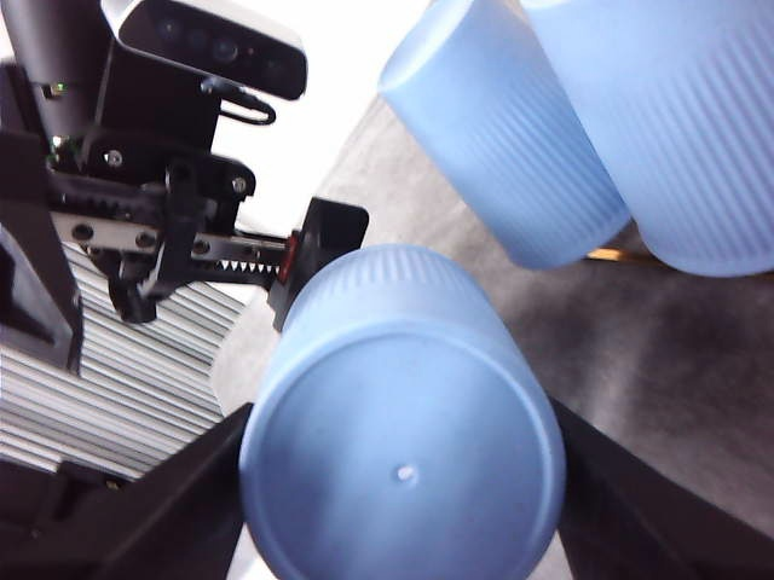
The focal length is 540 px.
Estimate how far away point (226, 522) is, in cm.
10.2
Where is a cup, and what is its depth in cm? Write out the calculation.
Location: (402, 458)
Edge pixels: (252, 412), (552, 412)
Size in the image = 552 - 252 = 300 px
True size ≈ 5.1 cm
Depth = focal length * true size / size in the image = 540 * 5.1 / 300 = 9.2 cm
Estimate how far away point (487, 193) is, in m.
0.23
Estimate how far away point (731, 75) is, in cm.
13.9
